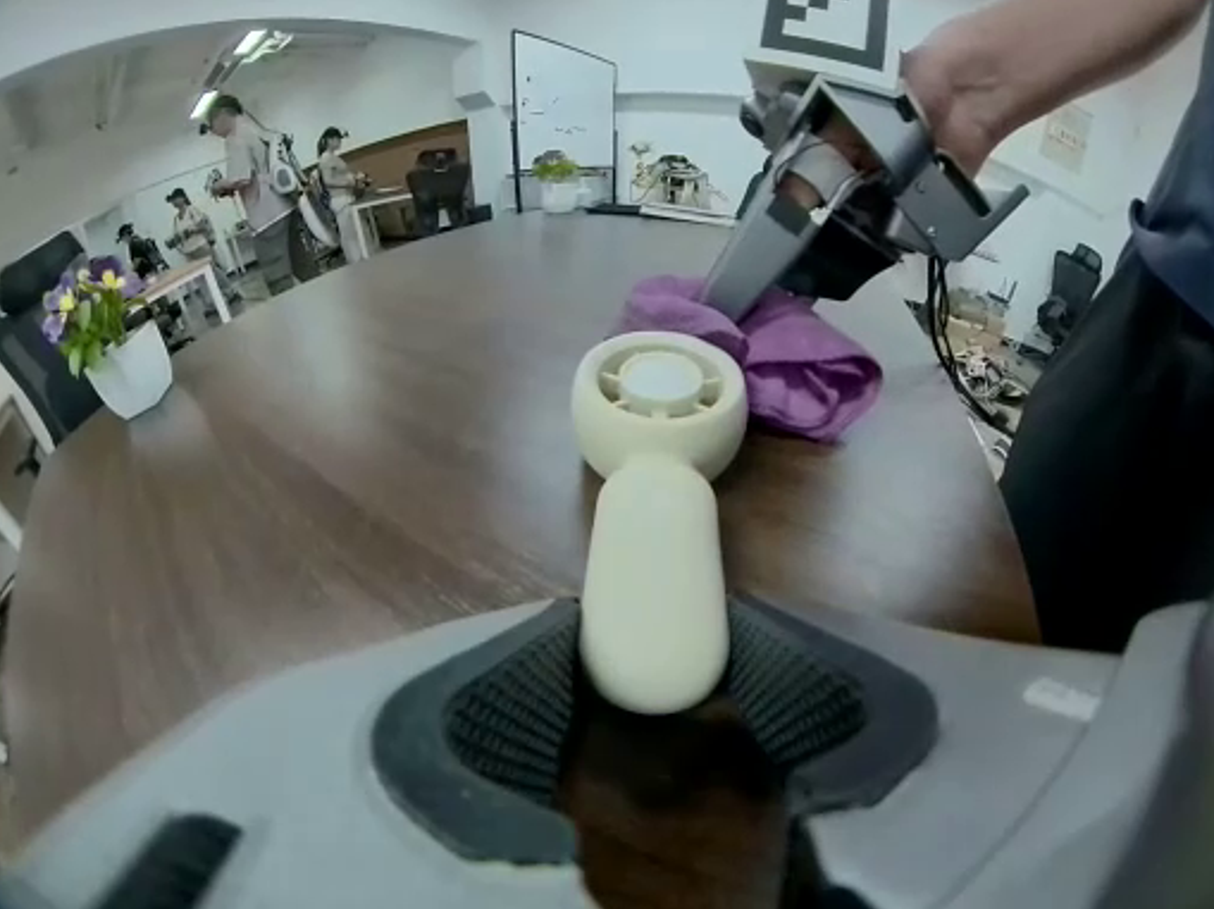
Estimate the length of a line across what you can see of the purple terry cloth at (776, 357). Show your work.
Physical size ≈ 13.5 cm
Edge pixels: (655, 277), (860, 414)
Apparent size = sqrt((860 - 655)^2 + (414 - 277)^2) = 247 px
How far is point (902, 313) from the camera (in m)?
0.36
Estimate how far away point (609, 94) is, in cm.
235.6
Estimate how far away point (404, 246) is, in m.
0.54
